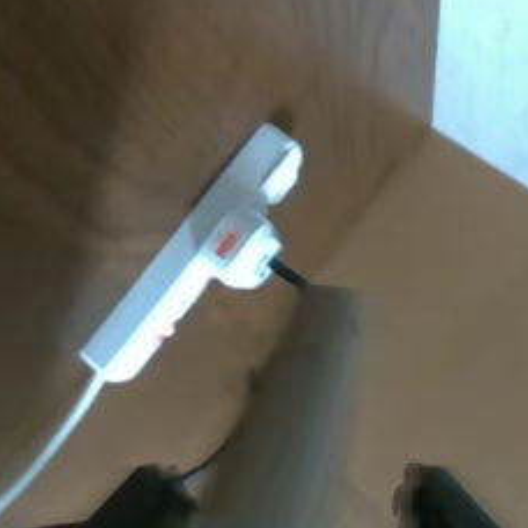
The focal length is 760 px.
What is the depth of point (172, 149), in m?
0.434
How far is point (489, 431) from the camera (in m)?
0.846
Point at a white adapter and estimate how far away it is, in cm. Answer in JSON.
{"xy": [223, 248], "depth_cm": 48.9}
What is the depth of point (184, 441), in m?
0.888
